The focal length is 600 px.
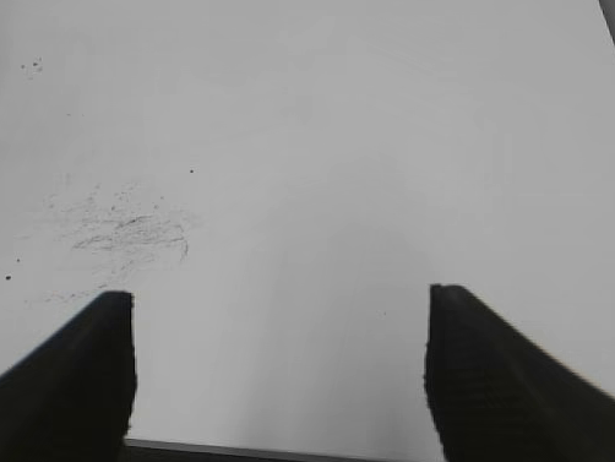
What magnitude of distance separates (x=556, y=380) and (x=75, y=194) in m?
0.39

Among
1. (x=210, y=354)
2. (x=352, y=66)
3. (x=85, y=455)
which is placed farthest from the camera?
(x=352, y=66)

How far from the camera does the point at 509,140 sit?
1.543 feet

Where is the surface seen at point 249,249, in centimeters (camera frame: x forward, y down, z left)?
(40.2, 1.2, 3.9)

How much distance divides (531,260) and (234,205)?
205 mm

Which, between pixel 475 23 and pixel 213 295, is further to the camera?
pixel 475 23

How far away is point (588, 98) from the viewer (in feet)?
1.65

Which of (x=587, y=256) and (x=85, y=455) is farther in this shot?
(x=587, y=256)

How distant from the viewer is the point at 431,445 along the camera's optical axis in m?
0.34

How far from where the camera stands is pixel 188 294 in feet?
1.25

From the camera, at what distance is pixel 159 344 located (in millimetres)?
362

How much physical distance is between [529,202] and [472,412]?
0.37 meters

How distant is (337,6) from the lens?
1.807 feet

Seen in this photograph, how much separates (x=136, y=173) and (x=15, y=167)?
0.283ft

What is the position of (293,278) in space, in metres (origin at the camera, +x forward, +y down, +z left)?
(0.392, 0.031, 0.009)

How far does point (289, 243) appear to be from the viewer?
1.336 feet

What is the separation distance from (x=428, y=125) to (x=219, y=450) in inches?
11.20

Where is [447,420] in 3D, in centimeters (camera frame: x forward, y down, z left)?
(11.1, 3.4, -2.5)

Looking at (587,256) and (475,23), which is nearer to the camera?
(587,256)

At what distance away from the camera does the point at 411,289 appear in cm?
39.3

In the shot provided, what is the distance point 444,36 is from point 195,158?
25.5 centimetres

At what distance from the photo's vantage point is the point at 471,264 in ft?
1.33

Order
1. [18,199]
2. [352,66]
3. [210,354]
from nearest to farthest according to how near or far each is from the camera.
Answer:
[210,354] → [18,199] → [352,66]
